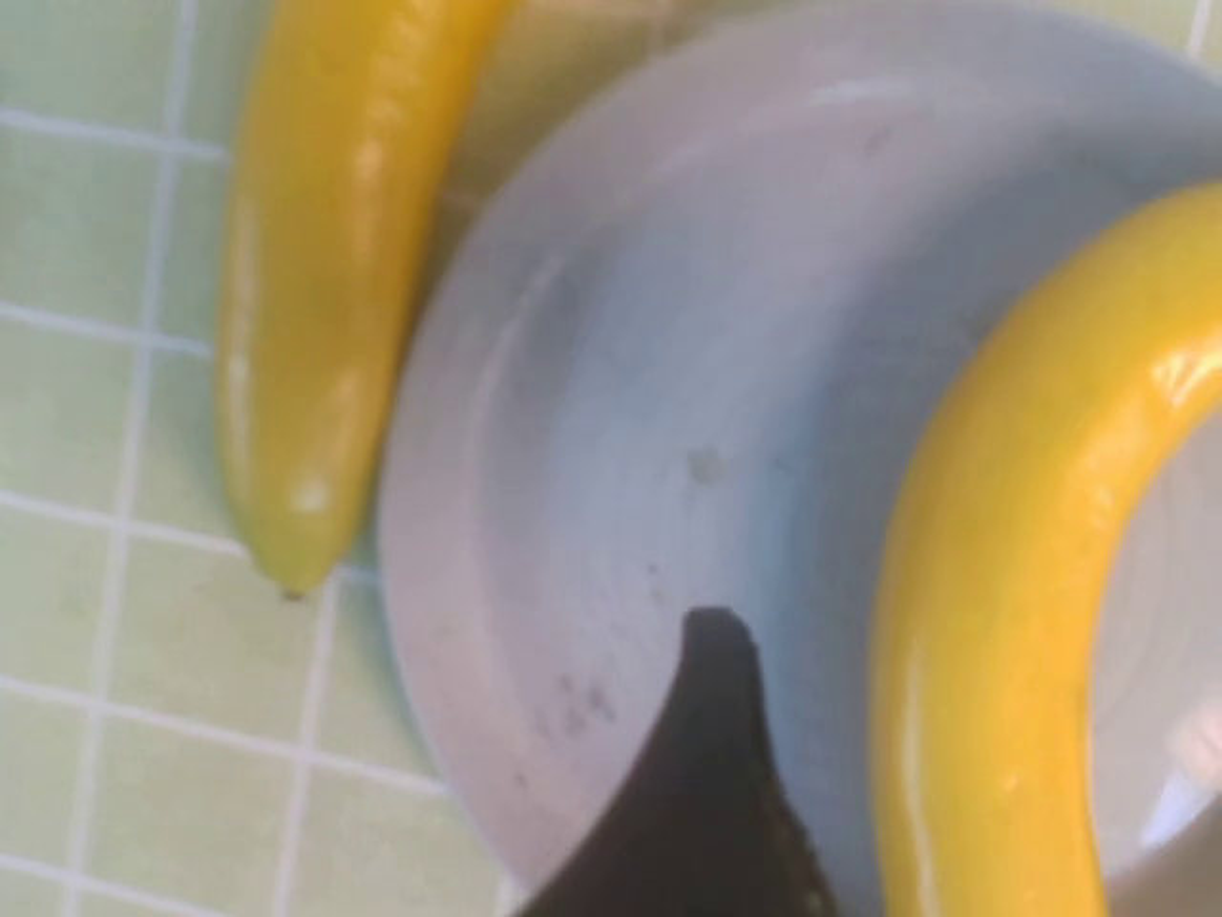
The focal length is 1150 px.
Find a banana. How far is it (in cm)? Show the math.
Pixel: (363, 81)
Endpoints: (225, 245), (409, 299)
Apparent span = √((409 − 225)² + (299 − 245)²) = 192 px
Physical span ≈ 3.3 cm
Distance from the camera = focal length × physical span ÷ apparent span = 1150 × 3.3 ÷ 192 = 19.8 cm
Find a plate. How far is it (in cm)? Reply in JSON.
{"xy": [694, 339], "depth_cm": 22.4}
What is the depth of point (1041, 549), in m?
0.178
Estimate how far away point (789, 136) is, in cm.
21.7
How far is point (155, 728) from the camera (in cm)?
25.6
